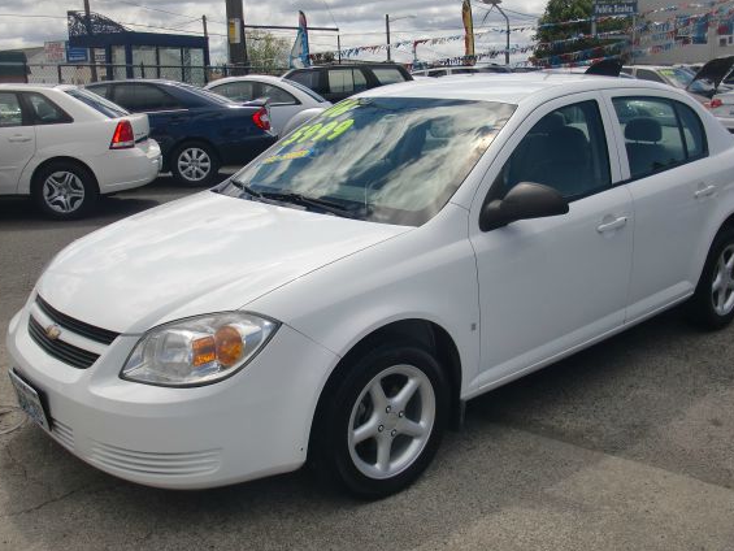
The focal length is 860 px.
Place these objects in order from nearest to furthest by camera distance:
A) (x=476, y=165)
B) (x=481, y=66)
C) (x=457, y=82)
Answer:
1. (x=476, y=165)
2. (x=457, y=82)
3. (x=481, y=66)

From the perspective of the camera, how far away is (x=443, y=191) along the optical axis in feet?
12.1

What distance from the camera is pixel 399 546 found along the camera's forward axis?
308 centimetres

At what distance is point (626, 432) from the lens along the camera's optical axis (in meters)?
4.02

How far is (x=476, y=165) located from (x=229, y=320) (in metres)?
1.37

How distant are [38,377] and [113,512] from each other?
595mm

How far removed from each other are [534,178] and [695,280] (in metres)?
1.60

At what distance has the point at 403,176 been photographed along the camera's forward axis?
389 cm

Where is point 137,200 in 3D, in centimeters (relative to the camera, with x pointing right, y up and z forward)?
(-291, 94, 1095)

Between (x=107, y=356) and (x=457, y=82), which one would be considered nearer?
(x=107, y=356)

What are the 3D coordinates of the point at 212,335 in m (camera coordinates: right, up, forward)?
(-0.54, -0.21, 3.00)

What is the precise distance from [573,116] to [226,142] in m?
8.26

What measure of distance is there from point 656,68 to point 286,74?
8913mm

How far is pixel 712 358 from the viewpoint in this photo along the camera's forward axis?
16.3 feet

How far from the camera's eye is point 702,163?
5.01m

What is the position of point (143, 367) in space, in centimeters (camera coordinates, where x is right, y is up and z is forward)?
(-78, -32, 302)

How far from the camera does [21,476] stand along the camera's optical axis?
11.8 ft

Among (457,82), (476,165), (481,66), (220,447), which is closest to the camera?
(220,447)

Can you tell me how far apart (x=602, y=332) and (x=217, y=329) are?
218 centimetres

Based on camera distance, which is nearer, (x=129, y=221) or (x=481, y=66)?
(x=129, y=221)

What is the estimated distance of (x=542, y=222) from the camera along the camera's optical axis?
12.8 ft

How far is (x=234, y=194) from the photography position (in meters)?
4.41
